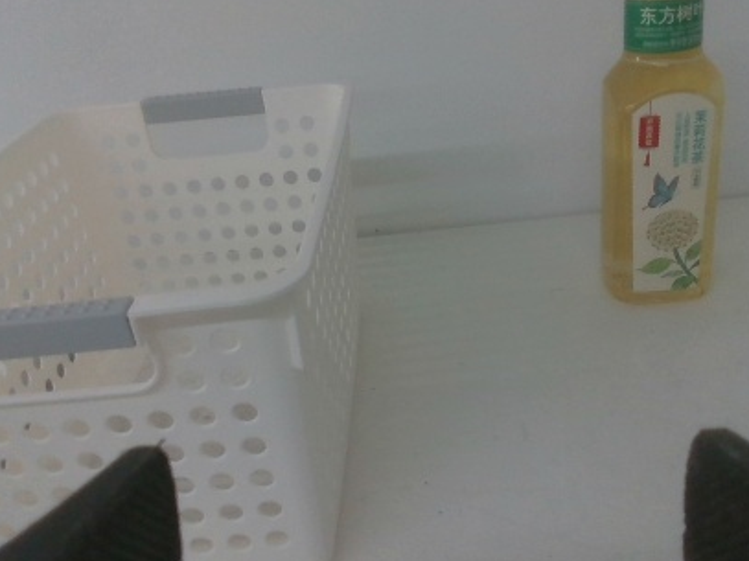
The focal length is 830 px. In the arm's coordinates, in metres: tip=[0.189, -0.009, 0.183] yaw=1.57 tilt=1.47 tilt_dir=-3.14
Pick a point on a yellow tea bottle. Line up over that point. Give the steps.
Yellow tea bottle: at (663, 129)
Going straight down, the gripper lands: below the image
Offset right in the image ≈ 0.131 m
Offset up in the image ≈ 0.337 m
Image right, in the arm's axes = (cos(yaw), sin(yaw)) = (cos(1.57), sin(1.57)) = (0.001, 1.000)
Image up, in the arm's axes = (-sin(yaw), cos(yaw)) = (-1.000, 0.001)
Move = offset right × image right + offset up × image up = 0.131 × (0.001, 1.000) + 0.337 × (-1.000, 0.001) = (-0.337, 0.131) m
Target = tip + move = (0.189, -0.009) + (-0.337, 0.131) = (-0.148, 0.122) m
Distance to move = √((-0.337)² + 0.131²) = 0.362 m
Already lined up (within 0.02 m)? 0.362 ≥ 0.02, so no
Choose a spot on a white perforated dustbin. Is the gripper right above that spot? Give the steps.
White perforated dustbin: at (113, 396)
Going straight down, the gripper lands: below the image
Offset right in the image ≈ -0.109 m
Offset up in the image ≈ 0.143 m
Image right, in the arm's axes = (cos(yaw), sin(yaw)) = (cos(1.57), sin(1.57)) = (0.001, 1.000)
Image up, in the arm's axes = (-sin(yaw), cos(yaw)) = (-1.000, 0.001)
Move = offset right × image right + offset up × image up = -0.109 × (0.001, 1.000) + 0.143 × (-1.000, 0.001) = (-0.143, -0.109) m
Target = tip + move = (0.189, -0.009) + (-0.143, -0.109) = (0.046, -0.118) m
Distance to move = √((-0.143)² + (-0.109)²) = 0.180 m
Lined up (within 0.02 m)? 0.180 ≥ 0.02, so no
